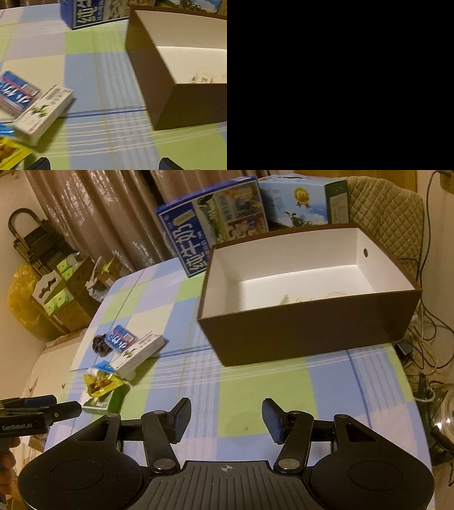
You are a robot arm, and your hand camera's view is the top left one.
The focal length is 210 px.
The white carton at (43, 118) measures 4.4 cm across.
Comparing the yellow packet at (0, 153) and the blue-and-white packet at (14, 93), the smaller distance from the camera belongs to the yellow packet.
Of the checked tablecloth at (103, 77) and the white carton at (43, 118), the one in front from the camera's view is the white carton.
